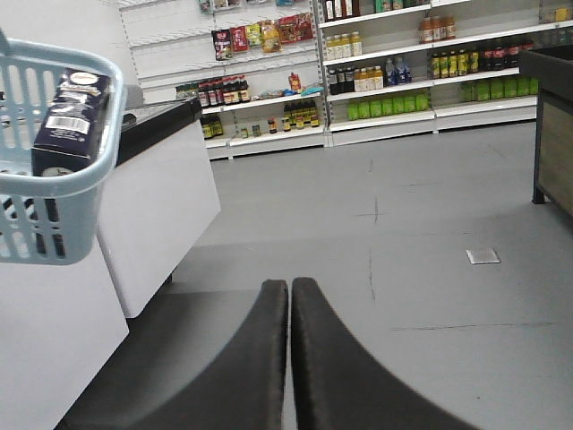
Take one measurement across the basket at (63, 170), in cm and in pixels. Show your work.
Physical size ≈ 23.2 cm
Edge pixels: (63, 48), (63, 264)
Size in the image = 264 - 48 = 216 px
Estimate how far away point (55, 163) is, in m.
0.39
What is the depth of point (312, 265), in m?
2.05
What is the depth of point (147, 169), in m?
1.41
